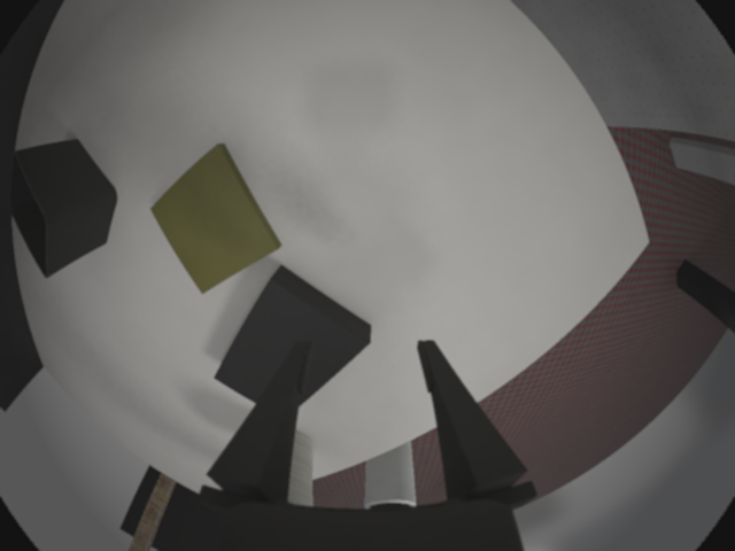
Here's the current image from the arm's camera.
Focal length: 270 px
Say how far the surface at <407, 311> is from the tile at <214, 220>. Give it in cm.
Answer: 14.2 centimeters
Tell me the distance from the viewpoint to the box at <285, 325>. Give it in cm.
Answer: 16.3 centimeters
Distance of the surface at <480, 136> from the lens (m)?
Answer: 0.130 meters
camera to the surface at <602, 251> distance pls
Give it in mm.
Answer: 155 millimeters
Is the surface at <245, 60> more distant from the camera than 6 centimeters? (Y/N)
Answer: Y
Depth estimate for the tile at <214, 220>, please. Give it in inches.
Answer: 5.8 inches
